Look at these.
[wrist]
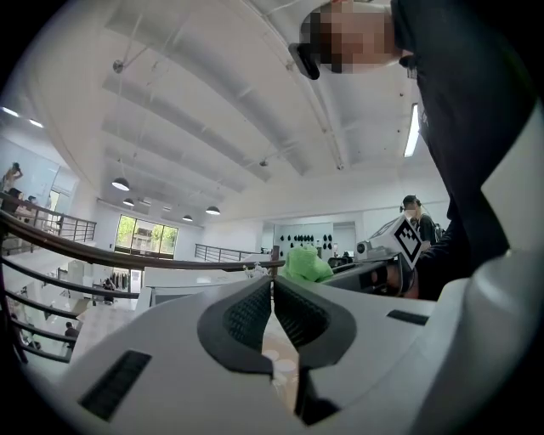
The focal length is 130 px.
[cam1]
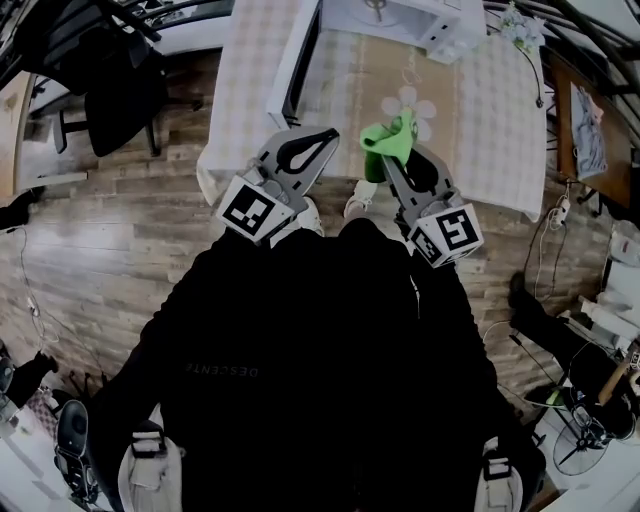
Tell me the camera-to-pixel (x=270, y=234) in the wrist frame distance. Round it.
approximately 525 centimeters
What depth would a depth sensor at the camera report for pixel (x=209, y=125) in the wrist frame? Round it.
approximately 242 centimeters
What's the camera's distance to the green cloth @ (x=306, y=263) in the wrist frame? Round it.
approximately 14 centimeters
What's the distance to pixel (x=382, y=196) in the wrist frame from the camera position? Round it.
approximately 255 centimeters
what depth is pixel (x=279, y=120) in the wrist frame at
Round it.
approximately 224 centimeters
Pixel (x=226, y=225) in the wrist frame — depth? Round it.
approximately 538 centimeters
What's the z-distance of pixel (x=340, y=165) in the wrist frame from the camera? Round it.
approximately 301 centimeters
